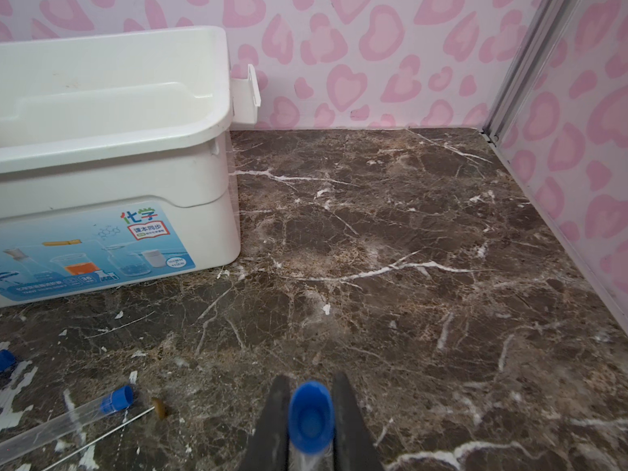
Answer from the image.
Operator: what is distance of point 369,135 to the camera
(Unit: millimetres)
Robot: About 495 mm.
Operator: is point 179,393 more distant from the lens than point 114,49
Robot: Nope.
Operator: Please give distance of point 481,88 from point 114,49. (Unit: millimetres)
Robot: About 573 mm.
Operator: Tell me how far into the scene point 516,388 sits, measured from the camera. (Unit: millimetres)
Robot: About 241 mm.
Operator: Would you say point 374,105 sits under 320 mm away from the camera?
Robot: Nope.
